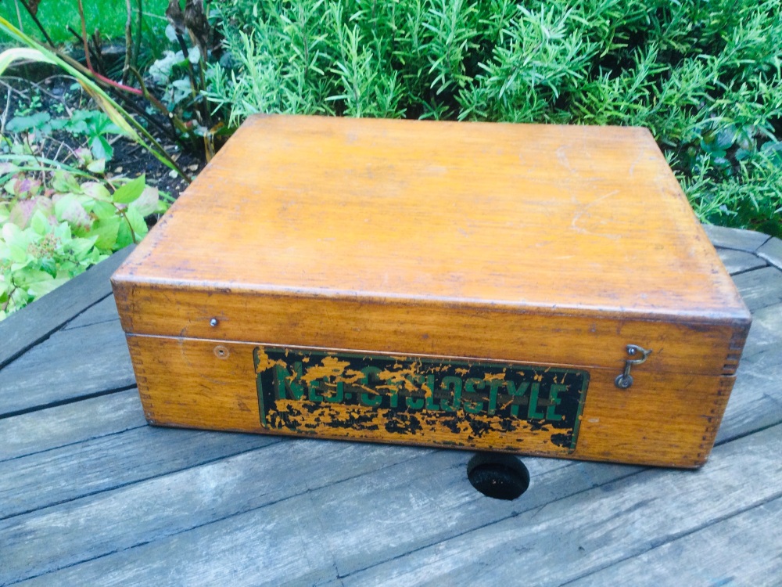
Camera distance of the vintage oak box at pixel x=436, y=294 (meters)?
0.597 m

How far does the metal label plate at pixel x=420, y=400 sit from pixel x=307, y=167 (meters)?
0.232 m

pixel x=426, y=466 vs pixel x=307, y=167, which is further away
Pixel x=307, y=167

What depth does the camera see the metal label plate at (meters)?
0.644 m

What's the as-the-crow-flies distance from pixel x=426, y=466 to the vintage oak box at pixel x=436, y=294 (meters)?
0.137 m

Camera-to-pixel x=627, y=383 range (meters)?
0.616 m

